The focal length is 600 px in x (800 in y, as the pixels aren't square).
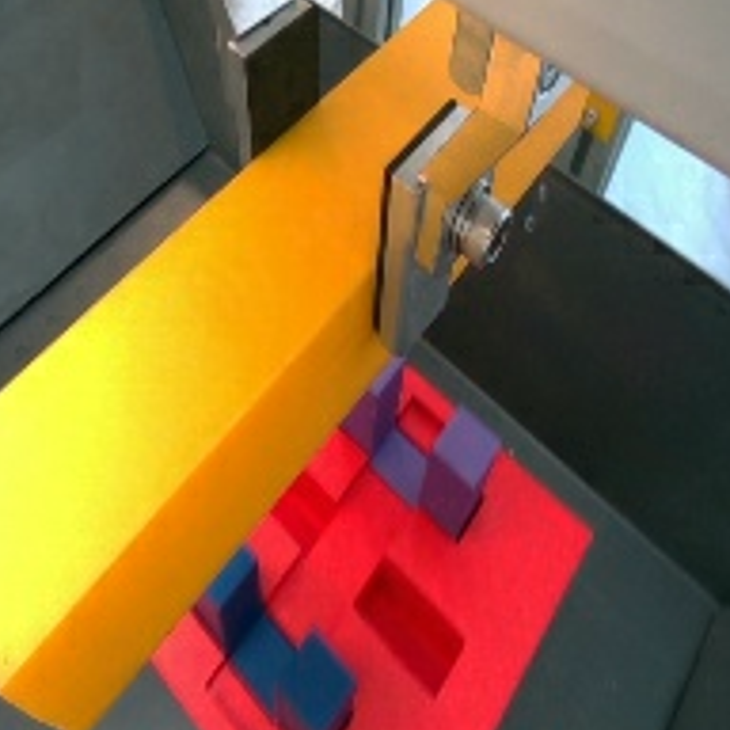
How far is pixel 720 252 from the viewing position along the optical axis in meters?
0.452

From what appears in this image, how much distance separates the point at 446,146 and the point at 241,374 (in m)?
0.055

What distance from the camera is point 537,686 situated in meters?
0.402

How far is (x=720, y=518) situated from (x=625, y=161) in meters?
0.206

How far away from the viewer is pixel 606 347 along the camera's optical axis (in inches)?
16.32

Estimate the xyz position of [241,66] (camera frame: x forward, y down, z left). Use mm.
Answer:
(138, -53, 29)

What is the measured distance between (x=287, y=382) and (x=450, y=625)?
0.272 metres

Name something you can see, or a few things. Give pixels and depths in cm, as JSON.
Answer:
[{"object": "board", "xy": [442, 617], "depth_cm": 36.4}]

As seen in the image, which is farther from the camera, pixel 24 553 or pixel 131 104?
pixel 131 104

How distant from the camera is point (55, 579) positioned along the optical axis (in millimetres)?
99

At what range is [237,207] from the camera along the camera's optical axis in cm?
14.5

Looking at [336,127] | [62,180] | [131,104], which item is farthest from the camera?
[131,104]

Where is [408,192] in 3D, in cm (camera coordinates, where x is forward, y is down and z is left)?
(11.6, -2.5, -0.8)

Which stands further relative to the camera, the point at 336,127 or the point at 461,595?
the point at 461,595

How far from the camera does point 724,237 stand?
45.4cm

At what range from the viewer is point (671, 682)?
0.412 m

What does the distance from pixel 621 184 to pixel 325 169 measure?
0.387 metres

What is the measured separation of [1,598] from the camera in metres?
0.097
